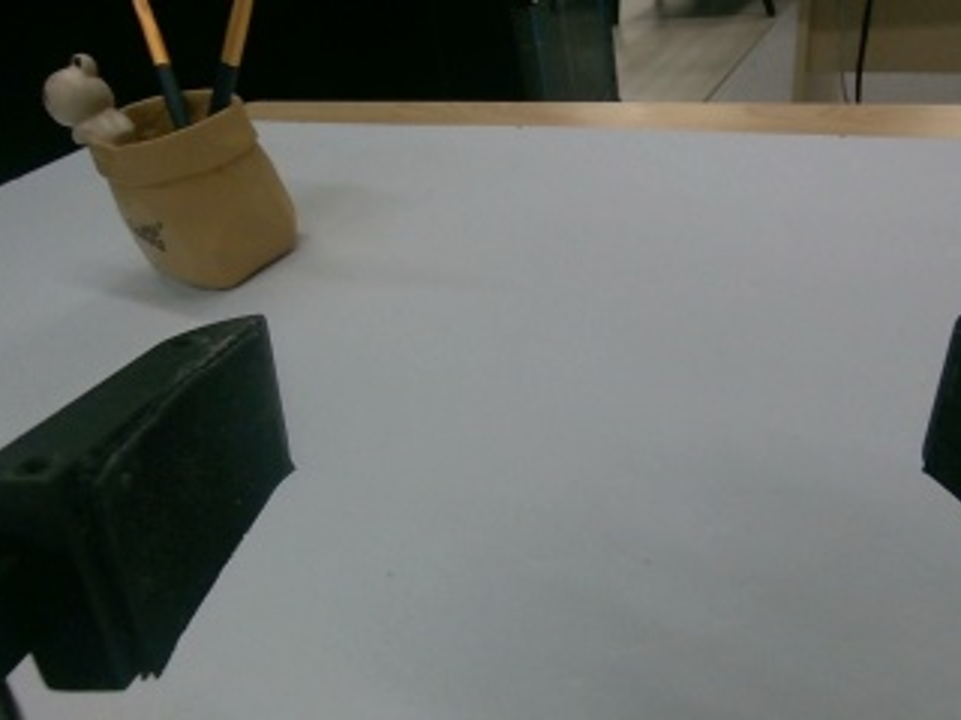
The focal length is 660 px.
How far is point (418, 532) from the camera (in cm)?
18.8
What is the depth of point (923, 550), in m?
0.158
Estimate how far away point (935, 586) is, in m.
0.151
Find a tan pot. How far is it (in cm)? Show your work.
Pixel: (196, 187)
Endpoints: (127, 222), (264, 154)
Apparent size = sqrt((264 - 127)^2 + (222 - 154)^2) = 153 px
Real size ≈ 7.2 cm
Depth = focal length * real size / apparent size = 660 * 7.2 / 153 = 31.1 cm
